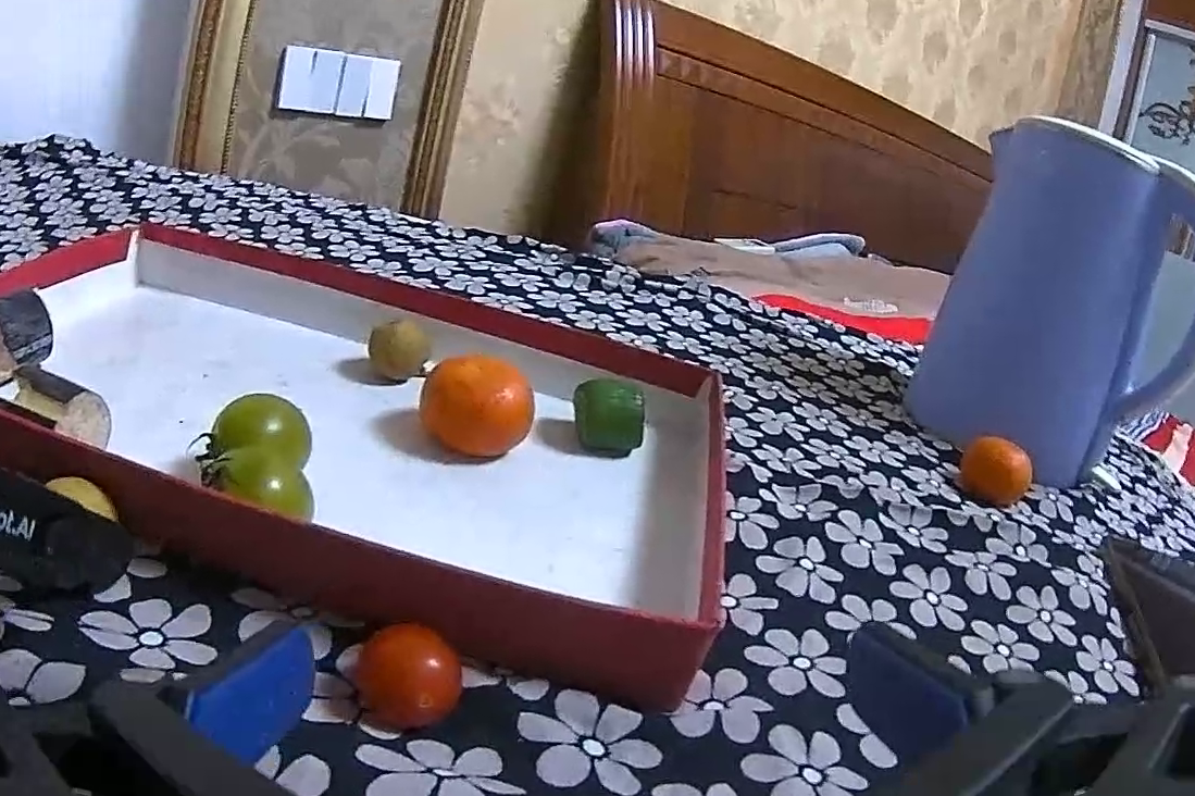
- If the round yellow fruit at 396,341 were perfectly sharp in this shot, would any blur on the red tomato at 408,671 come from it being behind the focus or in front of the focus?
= in front of the focus
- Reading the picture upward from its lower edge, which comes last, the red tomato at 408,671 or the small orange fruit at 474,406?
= the small orange fruit
